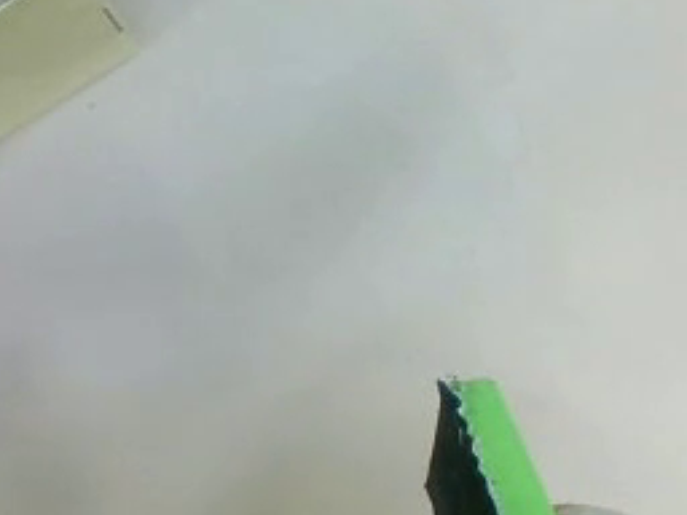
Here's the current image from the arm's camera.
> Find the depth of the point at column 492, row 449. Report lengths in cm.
12.3
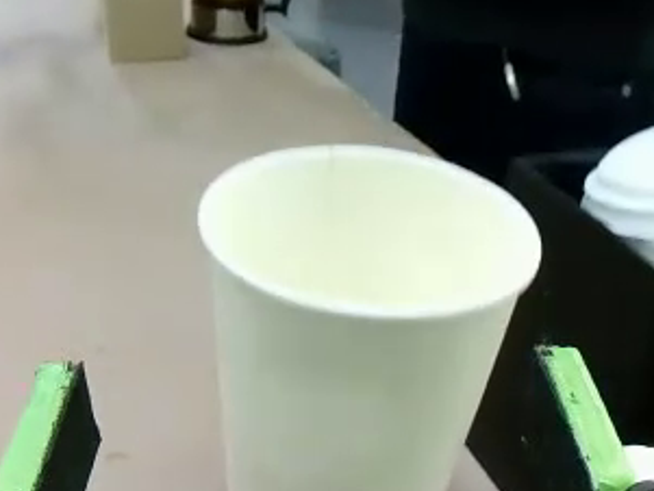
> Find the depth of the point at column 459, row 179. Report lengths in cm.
22.1
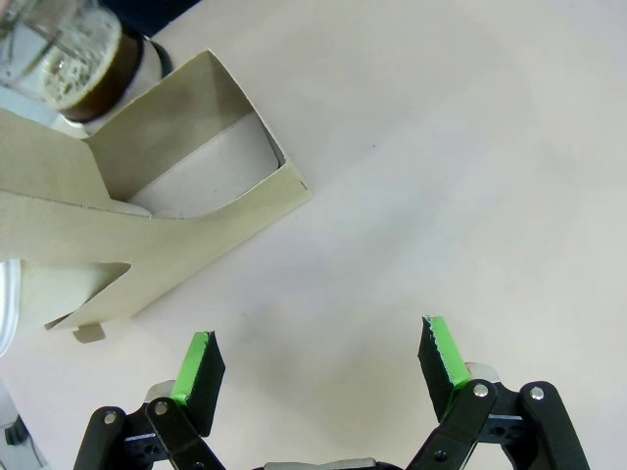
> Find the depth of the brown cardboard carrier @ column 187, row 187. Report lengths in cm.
26.3
